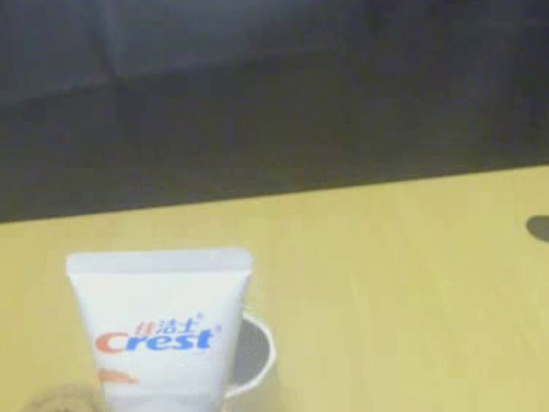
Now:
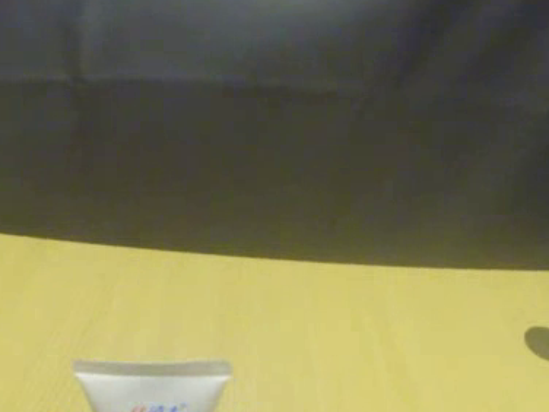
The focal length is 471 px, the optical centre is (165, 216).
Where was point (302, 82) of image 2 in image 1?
[296, 48]
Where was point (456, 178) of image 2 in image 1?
[444, 103]
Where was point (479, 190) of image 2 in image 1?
[468, 109]
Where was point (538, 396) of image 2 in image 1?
[543, 277]
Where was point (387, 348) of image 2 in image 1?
[407, 248]
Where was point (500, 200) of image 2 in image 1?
[488, 115]
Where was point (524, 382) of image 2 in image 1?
[529, 265]
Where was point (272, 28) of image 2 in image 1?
[260, 10]
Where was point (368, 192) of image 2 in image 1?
[373, 127]
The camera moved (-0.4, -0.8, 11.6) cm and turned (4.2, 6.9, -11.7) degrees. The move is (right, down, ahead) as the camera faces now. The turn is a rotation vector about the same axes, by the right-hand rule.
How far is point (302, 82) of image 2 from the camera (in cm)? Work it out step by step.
In image 1: (296, 48)
Lens distortion: too large to triangulate
Depth: about 44.8 cm
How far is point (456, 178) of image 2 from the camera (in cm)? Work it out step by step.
In image 1: (444, 103)
Lens distortion: too large to triangulate
Depth: about 45.3 cm
